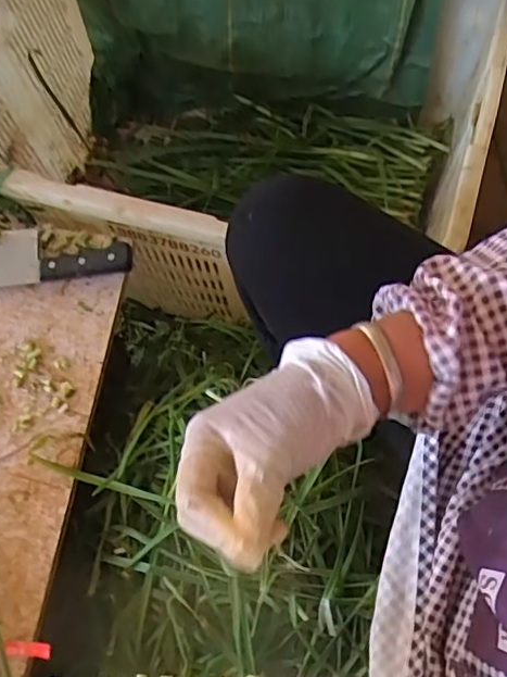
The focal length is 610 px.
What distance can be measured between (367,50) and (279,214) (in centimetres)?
47.9

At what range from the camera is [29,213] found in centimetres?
75.3

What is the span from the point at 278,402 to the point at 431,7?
0.67 meters

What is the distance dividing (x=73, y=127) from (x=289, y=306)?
2.058 ft

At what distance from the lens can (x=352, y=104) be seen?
97.6 centimetres

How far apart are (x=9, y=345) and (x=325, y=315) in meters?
0.33

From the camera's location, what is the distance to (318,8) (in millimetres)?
833

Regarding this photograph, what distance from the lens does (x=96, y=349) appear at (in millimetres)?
662

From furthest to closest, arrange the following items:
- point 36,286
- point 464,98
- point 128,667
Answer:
point 464,98
point 36,286
point 128,667

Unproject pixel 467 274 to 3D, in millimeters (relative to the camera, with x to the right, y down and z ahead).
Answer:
(134, -38, 381)

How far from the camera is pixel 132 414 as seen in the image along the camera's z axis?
70.5cm

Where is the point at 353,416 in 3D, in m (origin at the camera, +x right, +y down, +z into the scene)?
(0.060, 0.047, 0.355)

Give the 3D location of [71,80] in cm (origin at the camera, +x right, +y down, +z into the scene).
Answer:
(-26.6, -37.3, 100.3)

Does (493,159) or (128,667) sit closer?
(128,667)

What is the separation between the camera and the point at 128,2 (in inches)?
34.87

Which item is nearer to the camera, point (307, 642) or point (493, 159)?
point (307, 642)

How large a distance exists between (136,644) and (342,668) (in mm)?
214

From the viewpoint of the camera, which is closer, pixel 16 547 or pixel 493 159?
pixel 16 547

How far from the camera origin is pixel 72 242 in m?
0.70

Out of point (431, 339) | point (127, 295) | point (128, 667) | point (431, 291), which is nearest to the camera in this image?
point (431, 339)

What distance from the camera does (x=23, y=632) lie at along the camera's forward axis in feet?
1.80

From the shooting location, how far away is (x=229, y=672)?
1.824 feet

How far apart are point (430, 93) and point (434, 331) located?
68.5 centimetres
